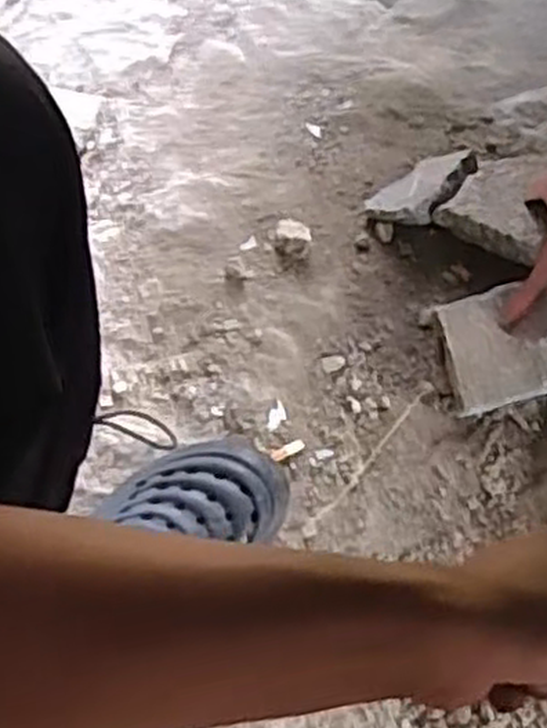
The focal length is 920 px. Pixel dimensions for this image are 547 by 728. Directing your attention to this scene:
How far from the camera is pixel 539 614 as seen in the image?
0.38 m

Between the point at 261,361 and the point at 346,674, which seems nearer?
the point at 346,674

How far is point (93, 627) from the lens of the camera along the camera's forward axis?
0.34m

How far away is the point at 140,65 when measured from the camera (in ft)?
3.15

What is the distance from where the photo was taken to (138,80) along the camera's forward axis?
95.3 centimetres

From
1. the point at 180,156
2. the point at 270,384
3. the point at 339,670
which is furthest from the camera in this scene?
the point at 180,156

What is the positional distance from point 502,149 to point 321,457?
36.9cm

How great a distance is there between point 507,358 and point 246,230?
0.907 ft

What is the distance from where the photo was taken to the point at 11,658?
1.065ft

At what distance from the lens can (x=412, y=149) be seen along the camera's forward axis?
91.1 centimetres

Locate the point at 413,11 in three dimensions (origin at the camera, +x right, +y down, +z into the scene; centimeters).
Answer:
(15.8, -39.8, 99.9)

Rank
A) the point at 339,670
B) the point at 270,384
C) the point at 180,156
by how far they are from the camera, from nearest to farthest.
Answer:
1. the point at 339,670
2. the point at 270,384
3. the point at 180,156

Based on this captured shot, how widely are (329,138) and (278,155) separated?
5.8 cm

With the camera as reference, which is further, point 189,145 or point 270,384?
point 189,145

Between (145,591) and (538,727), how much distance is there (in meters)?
0.43

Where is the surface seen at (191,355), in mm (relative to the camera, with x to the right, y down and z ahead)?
(-71, -9, 823)

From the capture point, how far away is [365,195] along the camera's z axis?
0.90 meters

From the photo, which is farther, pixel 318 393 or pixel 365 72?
pixel 365 72

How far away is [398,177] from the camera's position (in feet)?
2.97

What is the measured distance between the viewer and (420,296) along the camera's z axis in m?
0.84

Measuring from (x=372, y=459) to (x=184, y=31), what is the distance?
0.52 meters

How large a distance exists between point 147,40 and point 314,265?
0.34 meters

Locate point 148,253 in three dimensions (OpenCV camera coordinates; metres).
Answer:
(-0.116, -0.104, 0.864)
